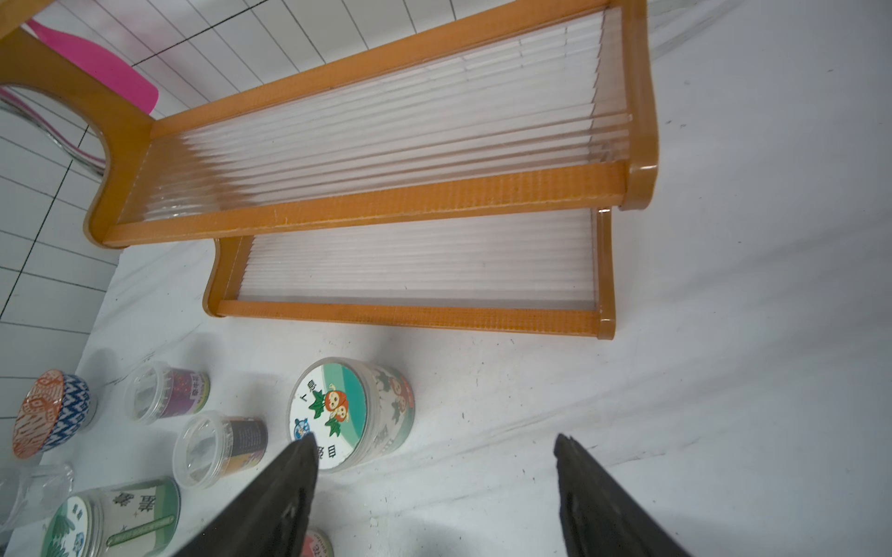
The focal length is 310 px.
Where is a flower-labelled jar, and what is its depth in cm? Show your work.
Pixel: (351, 401)
Edges: (286, 413), (414, 413)
Size in the image = 414 - 286 = 128 px
Actual size ≈ 11.3 cm
Distance from the camera = focal length × actual size / size in the image = 310 × 11.3 / 128 = 27.4 cm
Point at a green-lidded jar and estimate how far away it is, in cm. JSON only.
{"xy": [113, 521], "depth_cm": 33.1}
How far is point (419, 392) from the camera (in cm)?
32.0
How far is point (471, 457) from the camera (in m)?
0.284
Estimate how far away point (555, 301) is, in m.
0.295
